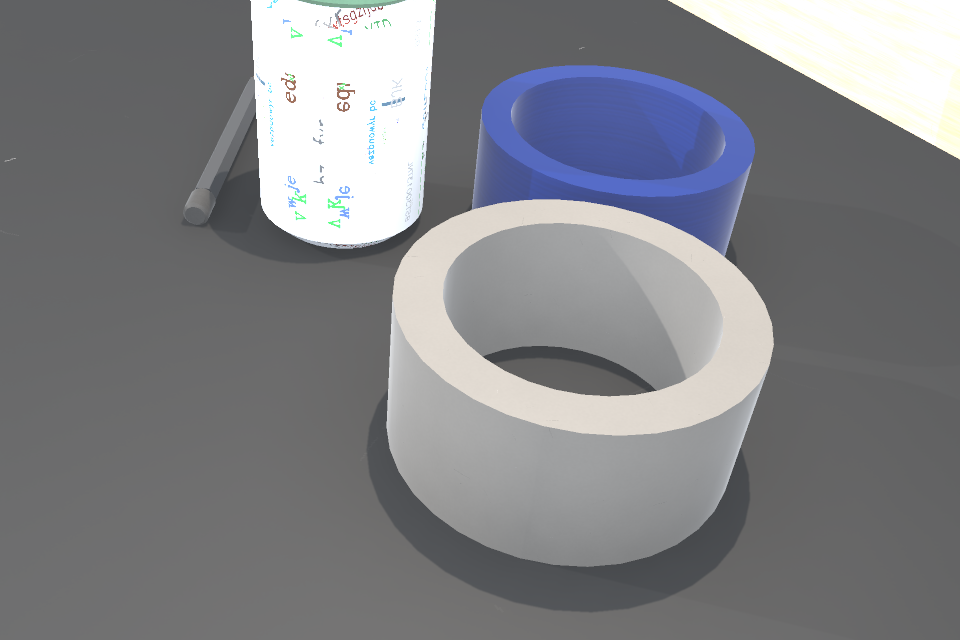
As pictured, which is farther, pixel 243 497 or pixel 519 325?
pixel 519 325

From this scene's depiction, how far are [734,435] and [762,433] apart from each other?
2.19 inches

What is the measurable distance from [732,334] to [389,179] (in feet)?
0.450

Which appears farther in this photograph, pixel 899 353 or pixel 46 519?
pixel 899 353

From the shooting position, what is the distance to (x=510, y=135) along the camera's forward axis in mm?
344

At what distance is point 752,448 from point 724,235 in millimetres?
83

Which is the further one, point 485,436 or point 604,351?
point 604,351

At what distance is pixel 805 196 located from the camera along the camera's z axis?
427 millimetres

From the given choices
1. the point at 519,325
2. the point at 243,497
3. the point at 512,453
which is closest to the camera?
the point at 512,453

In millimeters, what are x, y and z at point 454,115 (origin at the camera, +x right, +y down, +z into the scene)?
(-11, -92, 456)

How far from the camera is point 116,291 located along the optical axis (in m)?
0.336

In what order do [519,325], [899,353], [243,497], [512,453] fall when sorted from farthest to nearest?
[899,353], [519,325], [243,497], [512,453]

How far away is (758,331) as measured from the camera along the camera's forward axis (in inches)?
10.66

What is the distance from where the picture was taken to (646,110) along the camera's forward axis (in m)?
0.392

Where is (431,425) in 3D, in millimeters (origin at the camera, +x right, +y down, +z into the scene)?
(-12, 27, 257)

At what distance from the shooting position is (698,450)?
248mm

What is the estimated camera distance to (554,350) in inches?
13.09

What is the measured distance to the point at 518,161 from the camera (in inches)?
13.05

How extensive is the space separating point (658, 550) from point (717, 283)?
0.250ft

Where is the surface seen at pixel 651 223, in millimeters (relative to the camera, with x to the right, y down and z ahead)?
(52, -29, 308)

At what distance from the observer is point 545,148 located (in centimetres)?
40.0

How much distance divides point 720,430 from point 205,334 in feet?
0.543
